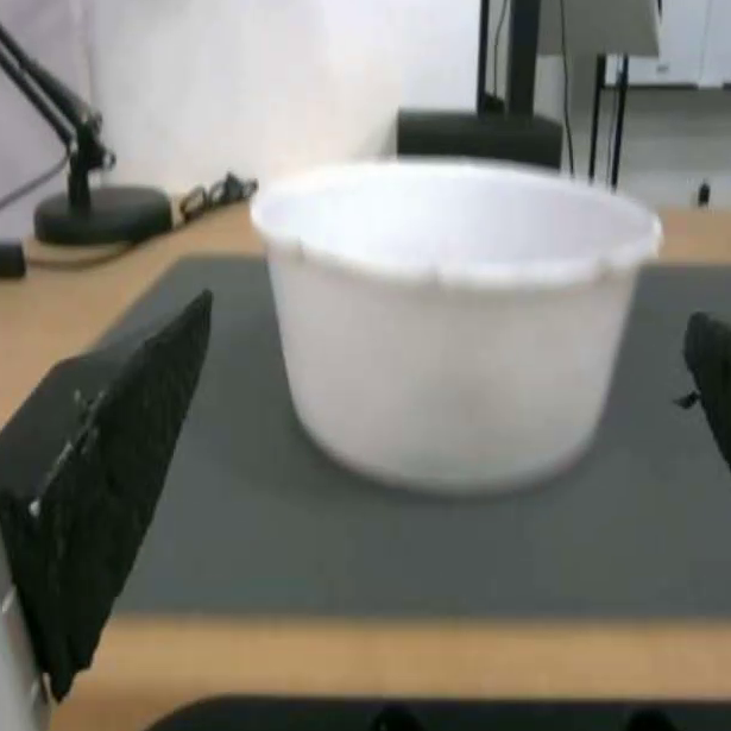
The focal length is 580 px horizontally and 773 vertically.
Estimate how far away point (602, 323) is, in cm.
29.0
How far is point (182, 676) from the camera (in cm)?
21.7
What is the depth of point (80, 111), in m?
0.655
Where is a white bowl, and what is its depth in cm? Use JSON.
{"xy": [454, 322], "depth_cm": 26.1}
